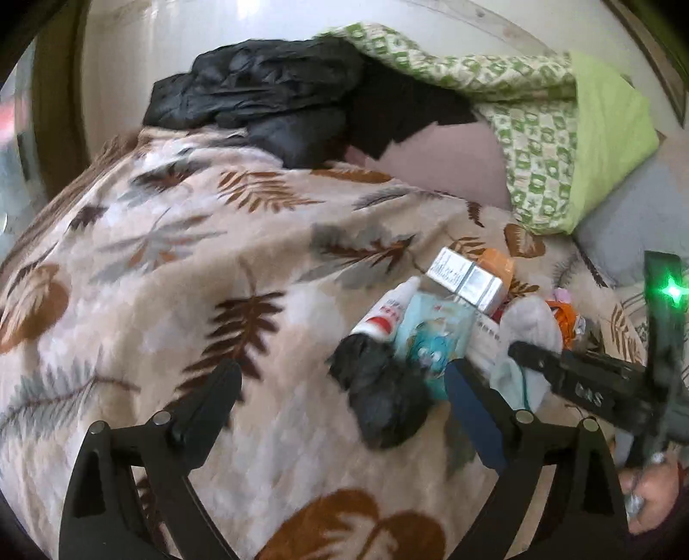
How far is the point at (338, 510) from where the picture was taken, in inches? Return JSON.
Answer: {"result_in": 4.6}
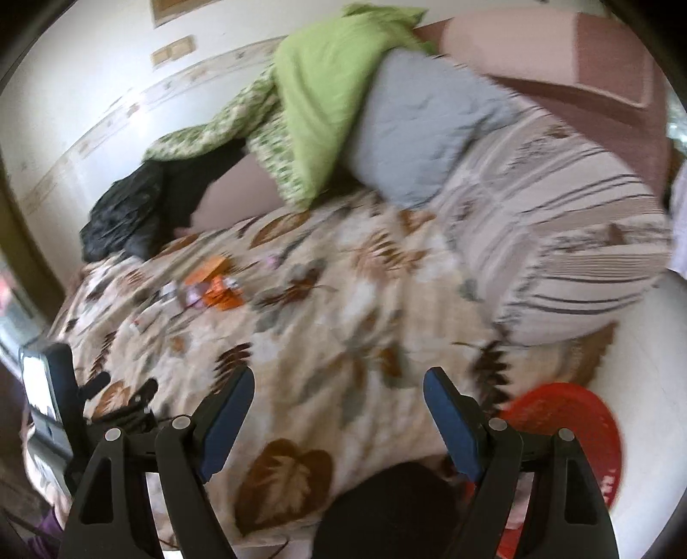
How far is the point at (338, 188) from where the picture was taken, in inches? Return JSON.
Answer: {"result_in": 27.2}
